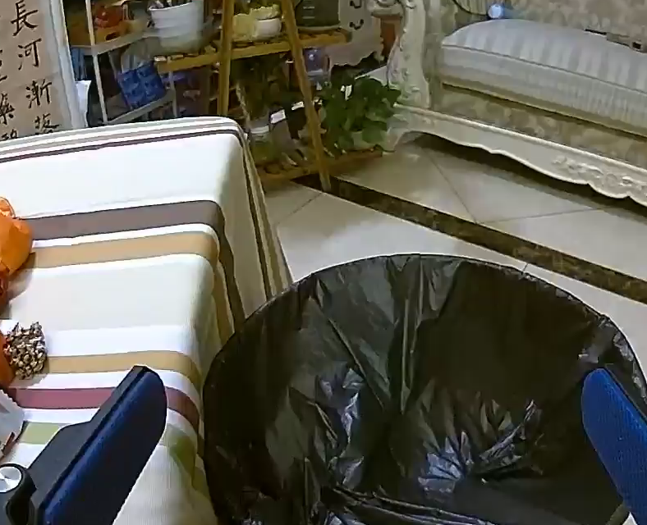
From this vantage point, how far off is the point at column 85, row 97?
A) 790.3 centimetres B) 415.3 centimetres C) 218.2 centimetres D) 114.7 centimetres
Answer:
D)
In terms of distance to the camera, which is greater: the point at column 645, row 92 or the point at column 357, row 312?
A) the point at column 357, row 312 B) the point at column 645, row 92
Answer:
B)
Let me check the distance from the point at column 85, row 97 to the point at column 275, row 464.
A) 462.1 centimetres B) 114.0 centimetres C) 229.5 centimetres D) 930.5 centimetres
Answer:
B)
